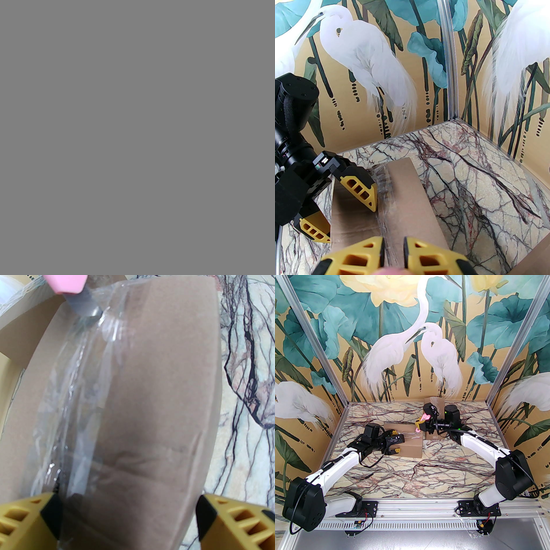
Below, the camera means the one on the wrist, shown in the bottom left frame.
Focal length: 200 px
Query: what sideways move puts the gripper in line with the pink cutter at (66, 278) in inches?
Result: left 1.0
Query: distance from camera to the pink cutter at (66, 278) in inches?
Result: 3.2
